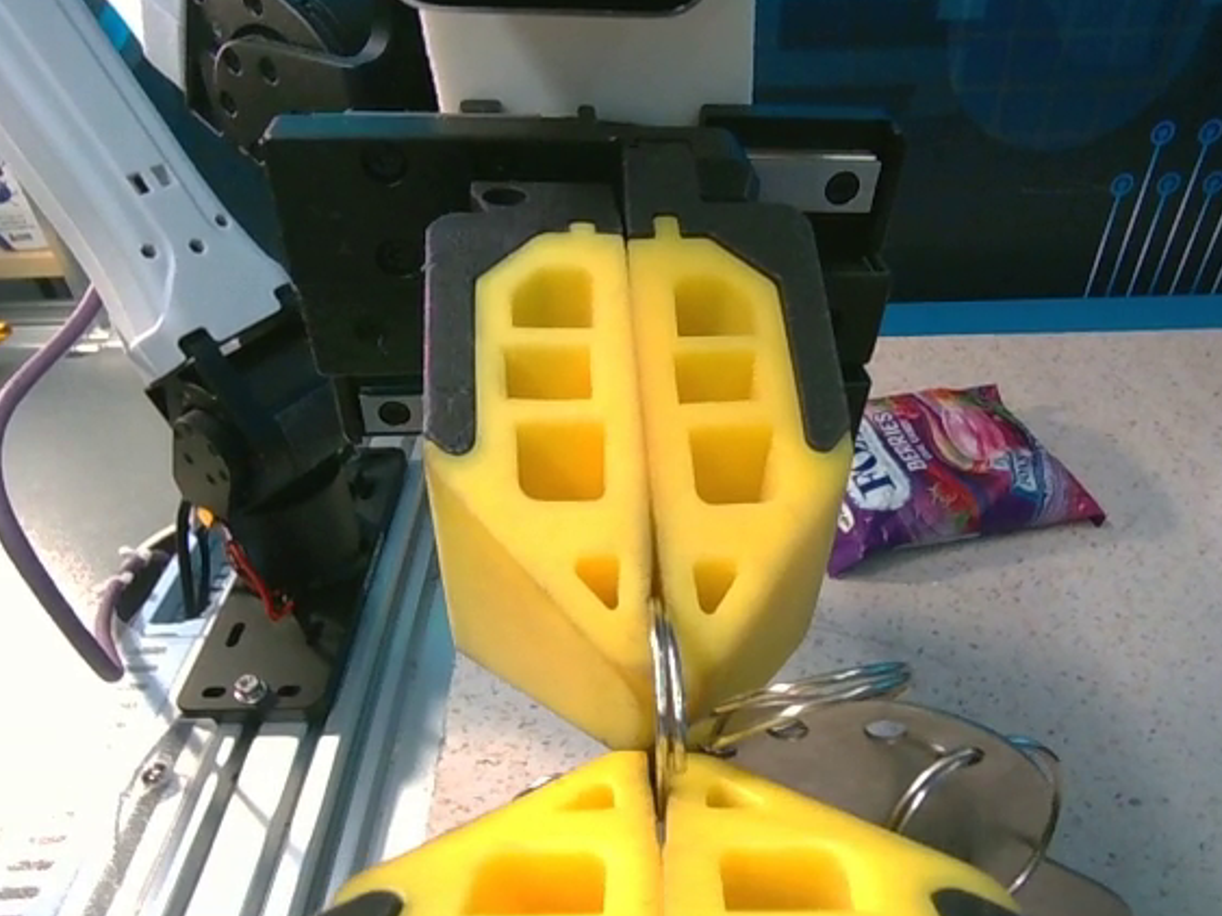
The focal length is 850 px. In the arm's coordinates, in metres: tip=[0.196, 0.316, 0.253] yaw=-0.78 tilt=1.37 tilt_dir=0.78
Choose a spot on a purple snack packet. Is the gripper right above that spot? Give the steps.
Purple snack packet: at (960, 465)
Going straight down, the gripper lands at: (662, 799)
Gap right in the picture: about 0.176 m
Gap up in the picture: about 0.337 m
Picture right, in the arm's axes = (cos(yaw), sin(yaw)) = (cos(-0.78), sin(-0.78)) = (0.711, -0.703)
Picture up, in the arm's axes = (-sin(yaw), cos(yaw)) = (0.703, 0.711)
Move = gap right * picture right + gap up * picture up = 0.176 * (0.711, -0.703) + 0.337 * (0.703, 0.711) = (0.362, 0.116) m
Target = tip + move = (0.196, 0.316) + (0.362, 0.116) = (0.558, 0.432) m
Distance to move = sqrt(0.362^2 + 0.116^2) = 0.380 m
Lined up (within 0.02 m)? 0.380 >= 0.02, so no
